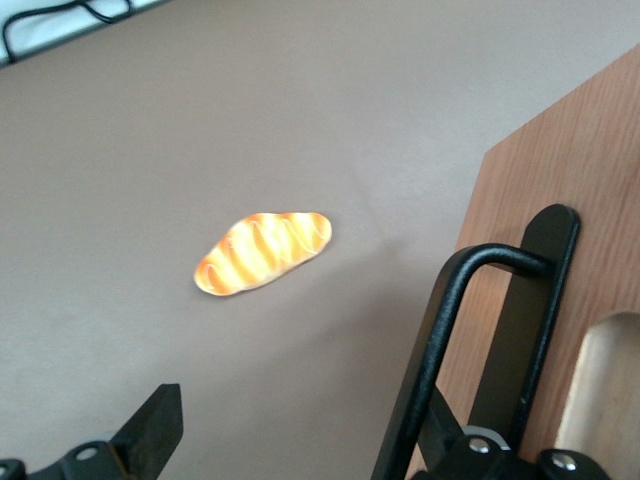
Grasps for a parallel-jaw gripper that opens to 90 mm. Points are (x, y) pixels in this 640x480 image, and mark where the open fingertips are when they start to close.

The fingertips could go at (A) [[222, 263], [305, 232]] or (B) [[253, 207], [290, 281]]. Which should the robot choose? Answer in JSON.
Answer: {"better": "B", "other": "too_narrow"}

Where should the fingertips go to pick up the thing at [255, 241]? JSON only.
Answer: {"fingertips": [[244, 208], [283, 287]]}

